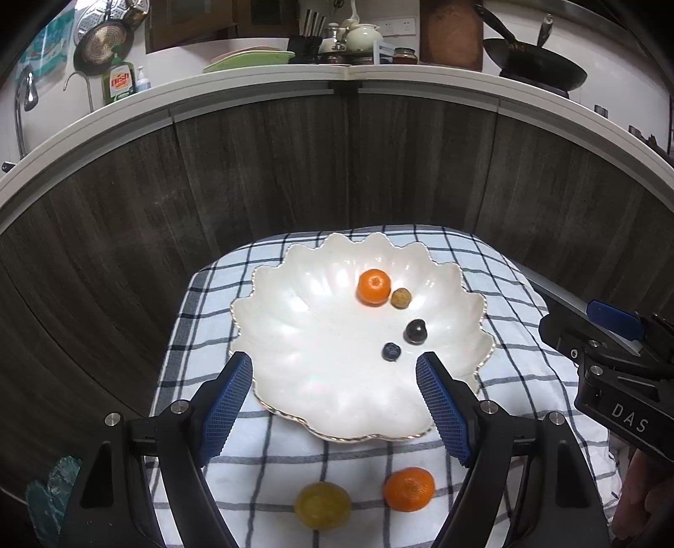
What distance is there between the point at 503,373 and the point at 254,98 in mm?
615

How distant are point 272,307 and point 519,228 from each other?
516mm

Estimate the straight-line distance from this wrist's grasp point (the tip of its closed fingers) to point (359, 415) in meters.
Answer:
0.143

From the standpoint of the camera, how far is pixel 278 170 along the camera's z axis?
20.88 inches

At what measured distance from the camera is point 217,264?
17.23 inches

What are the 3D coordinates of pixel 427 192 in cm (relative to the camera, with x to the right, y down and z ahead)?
(22.7, -22.6, 56.4)

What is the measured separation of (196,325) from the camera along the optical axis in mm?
333

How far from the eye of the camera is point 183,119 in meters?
0.318

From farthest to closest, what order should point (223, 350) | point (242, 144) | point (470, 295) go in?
point (242, 144), point (223, 350), point (470, 295)

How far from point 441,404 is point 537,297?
394 mm

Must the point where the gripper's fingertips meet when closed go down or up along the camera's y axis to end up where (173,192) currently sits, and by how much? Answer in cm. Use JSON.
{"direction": "up", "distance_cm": 20.3}

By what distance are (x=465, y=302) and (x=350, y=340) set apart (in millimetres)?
149

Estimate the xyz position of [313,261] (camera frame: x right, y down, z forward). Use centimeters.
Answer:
(-2.7, -3.5, 36.0)

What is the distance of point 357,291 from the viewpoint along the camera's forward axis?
34.9cm

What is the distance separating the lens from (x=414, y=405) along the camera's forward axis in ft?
0.774

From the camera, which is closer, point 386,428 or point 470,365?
point 386,428

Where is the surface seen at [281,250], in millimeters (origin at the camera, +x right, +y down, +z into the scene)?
(-92, -66, 458)

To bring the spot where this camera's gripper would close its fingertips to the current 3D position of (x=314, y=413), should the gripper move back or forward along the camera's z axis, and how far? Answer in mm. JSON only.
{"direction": "forward", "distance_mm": 95}

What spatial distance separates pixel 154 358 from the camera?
1.554 ft

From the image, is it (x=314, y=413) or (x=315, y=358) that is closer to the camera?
(x=314, y=413)

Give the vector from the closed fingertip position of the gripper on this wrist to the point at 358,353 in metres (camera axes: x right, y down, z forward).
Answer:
(0.030, 0.043, 0.165)

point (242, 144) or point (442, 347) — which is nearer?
point (442, 347)

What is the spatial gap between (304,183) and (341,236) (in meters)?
0.310

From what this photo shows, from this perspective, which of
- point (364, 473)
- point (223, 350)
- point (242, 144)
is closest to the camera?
point (364, 473)

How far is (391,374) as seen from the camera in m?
0.272

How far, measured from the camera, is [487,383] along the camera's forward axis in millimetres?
253

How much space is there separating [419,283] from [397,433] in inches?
8.46
